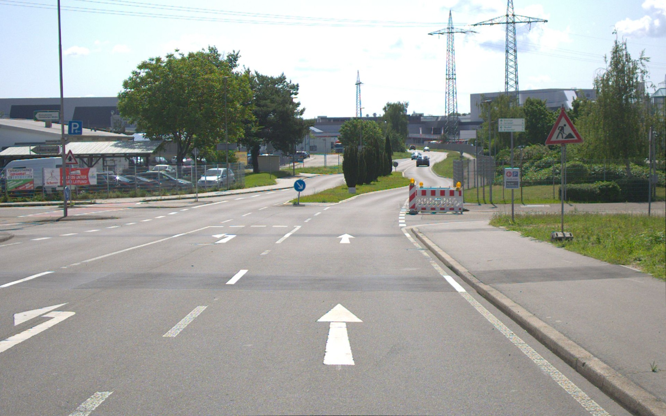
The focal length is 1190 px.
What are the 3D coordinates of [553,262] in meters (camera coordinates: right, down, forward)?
(3.85, 1.01, 20.56)

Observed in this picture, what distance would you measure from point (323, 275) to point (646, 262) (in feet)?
17.5

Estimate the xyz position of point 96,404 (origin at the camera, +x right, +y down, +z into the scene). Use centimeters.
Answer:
(-161, 137, 816)

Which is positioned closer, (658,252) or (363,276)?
(363,276)

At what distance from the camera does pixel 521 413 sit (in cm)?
808

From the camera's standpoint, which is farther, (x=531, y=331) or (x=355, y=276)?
(x=355, y=276)

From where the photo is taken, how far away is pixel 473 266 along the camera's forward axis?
20.6 m

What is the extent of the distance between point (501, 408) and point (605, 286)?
809 cm

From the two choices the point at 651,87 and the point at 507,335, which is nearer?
the point at 507,335

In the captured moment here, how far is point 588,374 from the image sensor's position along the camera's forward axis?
9479mm

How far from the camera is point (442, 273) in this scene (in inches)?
792

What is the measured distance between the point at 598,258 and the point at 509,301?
270 inches

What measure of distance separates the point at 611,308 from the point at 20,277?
32.1 ft

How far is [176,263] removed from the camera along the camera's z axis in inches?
876

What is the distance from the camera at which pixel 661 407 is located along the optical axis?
7827 mm

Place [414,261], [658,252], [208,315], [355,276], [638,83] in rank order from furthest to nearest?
[638,83]
[414,261]
[658,252]
[355,276]
[208,315]

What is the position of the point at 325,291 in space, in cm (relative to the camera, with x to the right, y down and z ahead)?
(-7, 124, 1686)

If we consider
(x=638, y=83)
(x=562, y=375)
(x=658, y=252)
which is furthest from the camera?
(x=638, y=83)

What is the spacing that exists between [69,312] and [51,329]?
1647 millimetres

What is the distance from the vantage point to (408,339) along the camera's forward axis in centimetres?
1179

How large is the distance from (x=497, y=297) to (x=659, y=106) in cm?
4860

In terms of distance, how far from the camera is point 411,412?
805 cm

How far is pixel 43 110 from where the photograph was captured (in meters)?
50.0
